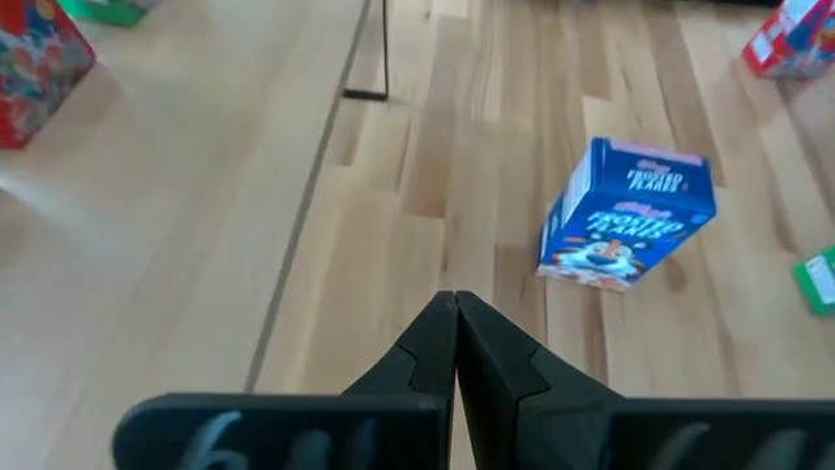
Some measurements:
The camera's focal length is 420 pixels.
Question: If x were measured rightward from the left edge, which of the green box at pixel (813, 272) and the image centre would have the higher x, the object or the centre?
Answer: the object

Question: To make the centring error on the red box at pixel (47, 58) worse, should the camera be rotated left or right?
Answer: right

